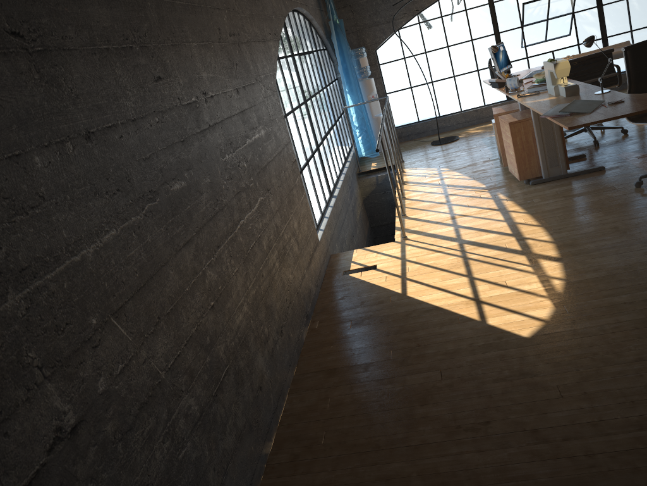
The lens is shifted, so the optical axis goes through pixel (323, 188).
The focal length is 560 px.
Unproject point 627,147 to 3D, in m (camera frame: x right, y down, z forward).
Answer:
(2.76, -0.37, 5.06)

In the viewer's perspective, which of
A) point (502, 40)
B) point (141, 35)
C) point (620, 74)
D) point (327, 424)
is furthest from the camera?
point (502, 40)

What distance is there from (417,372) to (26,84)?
2.03m

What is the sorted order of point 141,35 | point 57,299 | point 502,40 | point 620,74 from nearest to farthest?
point 57,299 → point 141,35 → point 620,74 → point 502,40

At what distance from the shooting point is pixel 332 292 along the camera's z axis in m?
3.74

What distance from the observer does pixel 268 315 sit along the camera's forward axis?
2702mm

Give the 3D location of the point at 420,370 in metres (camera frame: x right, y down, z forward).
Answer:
(0.45, 0.85, 2.61)

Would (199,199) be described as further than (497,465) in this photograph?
Yes

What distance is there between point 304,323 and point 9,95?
2.31 metres

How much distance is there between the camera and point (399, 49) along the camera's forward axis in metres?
22.9

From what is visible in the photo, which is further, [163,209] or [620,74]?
[620,74]

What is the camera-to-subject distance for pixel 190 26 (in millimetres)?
2539

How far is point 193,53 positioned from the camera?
8.19 feet

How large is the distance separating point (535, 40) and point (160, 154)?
18733 millimetres

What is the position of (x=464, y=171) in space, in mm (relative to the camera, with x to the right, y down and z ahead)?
(1449, -174, 5748)

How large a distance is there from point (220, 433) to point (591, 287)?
6.67 feet

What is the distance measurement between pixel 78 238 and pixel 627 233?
10.4 feet

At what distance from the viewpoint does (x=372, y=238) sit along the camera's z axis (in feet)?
23.5

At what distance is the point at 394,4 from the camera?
7.41 metres

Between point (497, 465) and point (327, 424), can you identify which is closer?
point (497, 465)

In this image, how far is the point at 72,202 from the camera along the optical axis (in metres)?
1.44

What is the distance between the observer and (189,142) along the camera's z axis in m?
2.24

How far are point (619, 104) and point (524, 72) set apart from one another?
2905 millimetres
